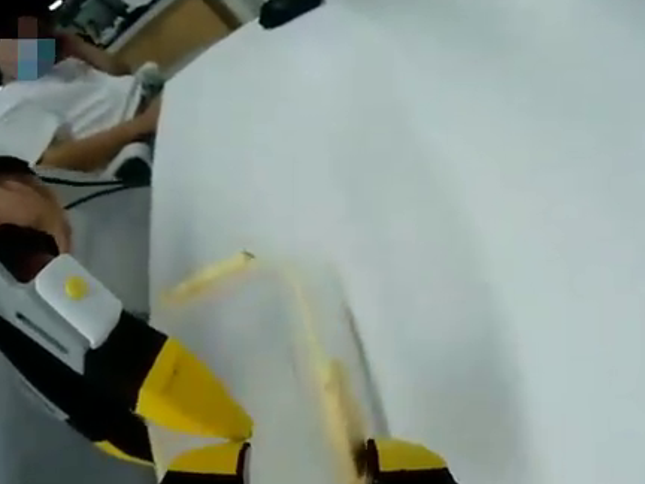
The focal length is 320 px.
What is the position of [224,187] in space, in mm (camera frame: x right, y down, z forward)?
(-91, -54, 288)

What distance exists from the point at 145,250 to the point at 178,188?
8.1 centimetres

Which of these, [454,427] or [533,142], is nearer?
[454,427]

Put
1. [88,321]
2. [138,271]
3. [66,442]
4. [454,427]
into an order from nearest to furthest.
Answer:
1. [88,321]
2. [454,427]
3. [66,442]
4. [138,271]

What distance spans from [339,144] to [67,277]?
21.6cm

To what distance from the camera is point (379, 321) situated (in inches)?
7.35

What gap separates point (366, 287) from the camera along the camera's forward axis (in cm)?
19.8

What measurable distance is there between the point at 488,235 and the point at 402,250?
0.057 metres

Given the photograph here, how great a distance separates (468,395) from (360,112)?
22.6cm

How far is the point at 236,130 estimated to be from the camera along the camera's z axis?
314 mm

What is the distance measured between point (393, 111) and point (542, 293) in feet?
0.578

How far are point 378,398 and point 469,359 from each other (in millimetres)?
59

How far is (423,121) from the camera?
227mm

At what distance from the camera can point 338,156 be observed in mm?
245

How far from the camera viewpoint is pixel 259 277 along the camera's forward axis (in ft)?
0.769

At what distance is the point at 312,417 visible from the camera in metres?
0.179

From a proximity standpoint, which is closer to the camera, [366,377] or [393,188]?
[366,377]

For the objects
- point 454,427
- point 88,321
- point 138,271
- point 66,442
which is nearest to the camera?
point 88,321

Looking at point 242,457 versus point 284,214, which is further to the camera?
point 284,214

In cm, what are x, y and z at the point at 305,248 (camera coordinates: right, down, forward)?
(-1.2, 0.5, 22.7)

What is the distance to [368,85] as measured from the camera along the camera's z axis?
0.865 ft

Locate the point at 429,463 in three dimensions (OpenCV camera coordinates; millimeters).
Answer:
(34, 64, 74)

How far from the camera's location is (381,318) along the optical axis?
18.7 cm
